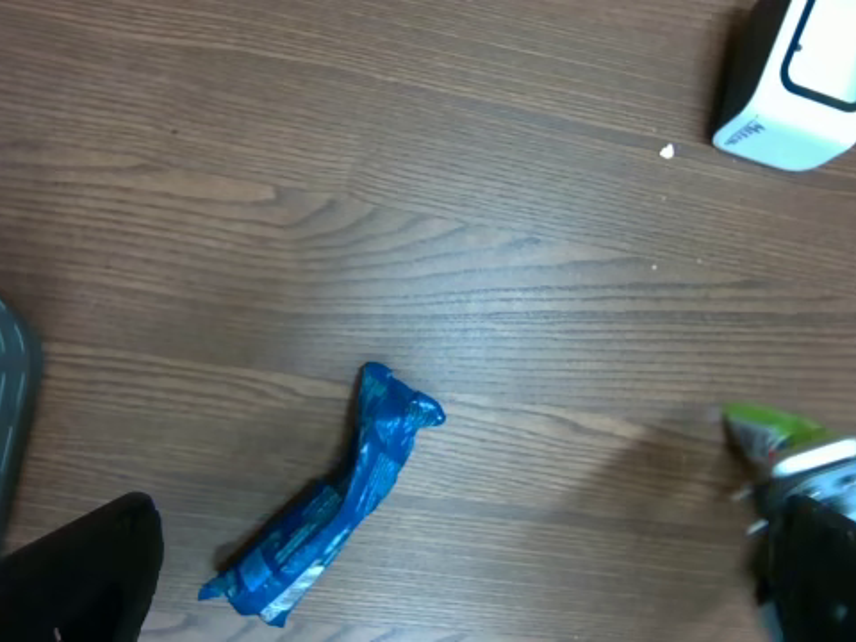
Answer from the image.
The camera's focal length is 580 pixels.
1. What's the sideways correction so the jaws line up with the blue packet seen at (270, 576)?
4.4 in left
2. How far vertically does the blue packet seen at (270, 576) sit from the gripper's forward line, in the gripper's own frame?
8.4 in down
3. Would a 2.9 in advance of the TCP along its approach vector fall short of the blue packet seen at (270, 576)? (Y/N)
Y
